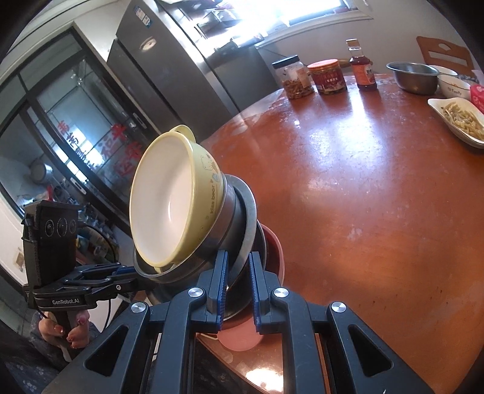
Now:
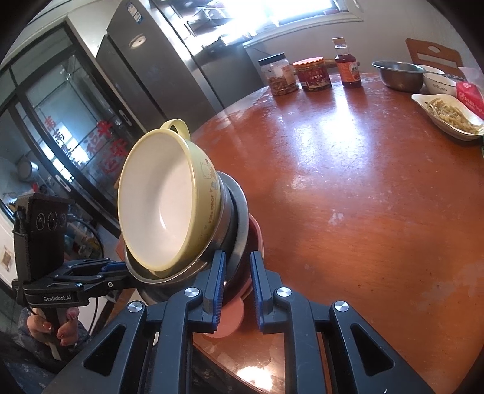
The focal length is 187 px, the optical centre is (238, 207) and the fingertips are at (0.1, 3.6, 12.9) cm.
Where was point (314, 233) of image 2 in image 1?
[332, 249]
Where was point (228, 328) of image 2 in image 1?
[247, 340]
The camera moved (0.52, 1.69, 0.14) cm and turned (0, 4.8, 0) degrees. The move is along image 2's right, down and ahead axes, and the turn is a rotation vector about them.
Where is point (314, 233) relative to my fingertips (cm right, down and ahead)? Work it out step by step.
In image 1: (332, 249)
Lens distortion: too large to triangulate
Estimated depth ≈ 18.1 cm
Right of the camera ≈ 7.8 cm
Down from the camera ≈ 2.7 cm
From the fingertips = (right, down, depth) − fingertips = (7.8, 2.7, 18.1) − (0.1, 3.6, 12.9) = (7.7, -0.9, 5.2) cm
Would closing now pinch that exact spot? no
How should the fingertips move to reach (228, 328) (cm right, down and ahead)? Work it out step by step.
In image 1: (247, 340)
Lens distortion: too large to triangulate
Estimated depth ≈ 12.2 cm
Right of the camera ≈ -0.8 cm
Down from the camera ≈ 9.3 cm
From the fingertips = (right, down, depth) − fingertips = (-0.8, 9.3, 12.2) − (0.1, 3.6, 12.9) = (-0.9, 5.7, -0.7) cm
Would closing now pinch that exact spot? no
